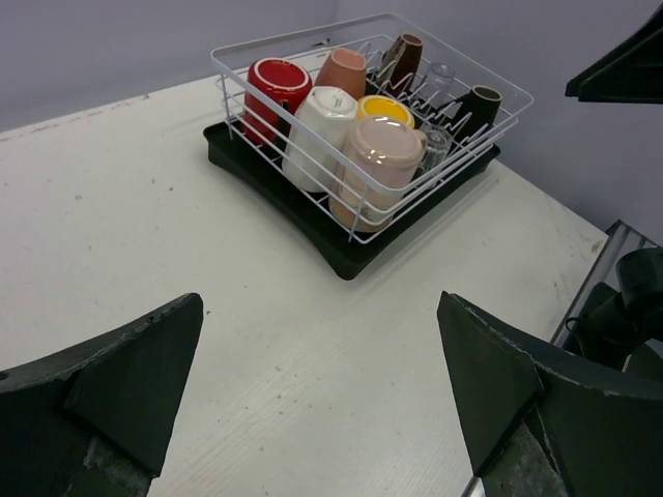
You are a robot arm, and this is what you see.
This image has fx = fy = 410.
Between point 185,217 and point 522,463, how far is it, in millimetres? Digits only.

492

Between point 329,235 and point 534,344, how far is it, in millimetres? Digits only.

409

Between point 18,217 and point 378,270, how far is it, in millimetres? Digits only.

430

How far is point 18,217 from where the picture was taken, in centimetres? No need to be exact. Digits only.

46

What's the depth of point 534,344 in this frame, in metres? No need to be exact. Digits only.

0.09

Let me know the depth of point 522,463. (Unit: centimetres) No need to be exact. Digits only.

9

